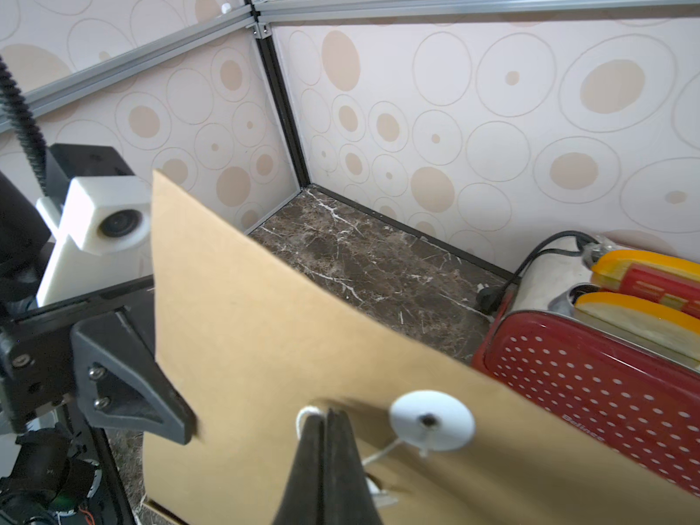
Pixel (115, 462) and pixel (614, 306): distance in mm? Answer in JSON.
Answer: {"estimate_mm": 740}
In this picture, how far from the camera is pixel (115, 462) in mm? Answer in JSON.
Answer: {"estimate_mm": 476}
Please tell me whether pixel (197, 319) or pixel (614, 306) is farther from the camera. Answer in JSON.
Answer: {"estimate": "pixel (614, 306)"}
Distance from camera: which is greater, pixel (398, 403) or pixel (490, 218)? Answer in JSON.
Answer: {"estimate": "pixel (490, 218)"}
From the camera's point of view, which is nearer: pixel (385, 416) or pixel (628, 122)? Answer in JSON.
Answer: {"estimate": "pixel (385, 416)"}
